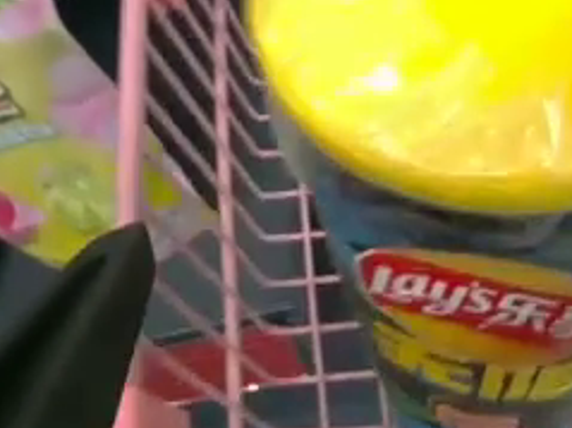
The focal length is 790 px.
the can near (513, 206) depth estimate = 0.090 m
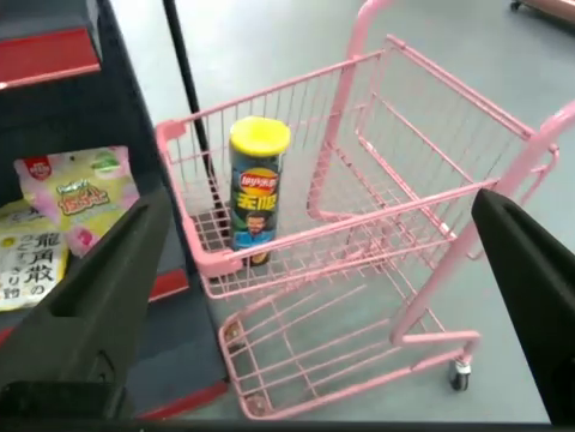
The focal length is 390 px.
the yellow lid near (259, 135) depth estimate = 0.450 m
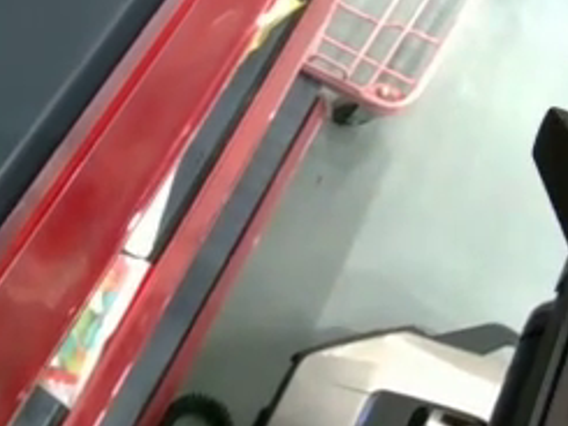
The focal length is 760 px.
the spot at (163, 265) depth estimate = 0.635 m
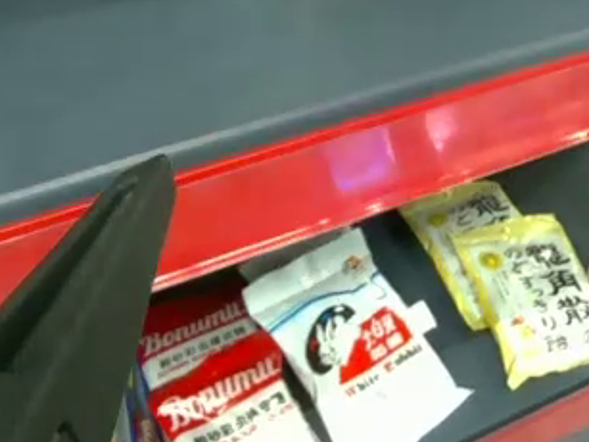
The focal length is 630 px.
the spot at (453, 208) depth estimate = 0.739 m
